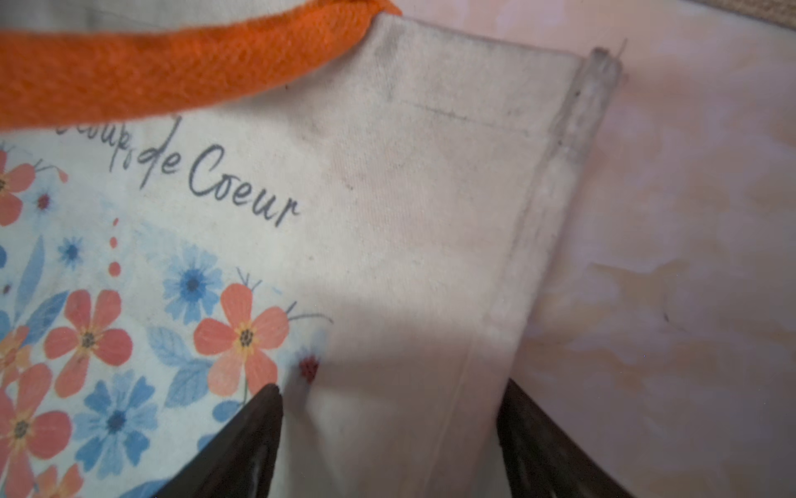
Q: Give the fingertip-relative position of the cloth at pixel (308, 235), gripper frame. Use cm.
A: left: 3.0; up: 4.4; forward: 2.8
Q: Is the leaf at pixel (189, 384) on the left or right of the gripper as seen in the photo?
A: left
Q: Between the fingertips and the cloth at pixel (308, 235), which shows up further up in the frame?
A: the cloth at pixel (308, 235)
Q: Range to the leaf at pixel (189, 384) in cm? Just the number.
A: 11.0
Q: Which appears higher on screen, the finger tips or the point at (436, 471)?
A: the finger tips
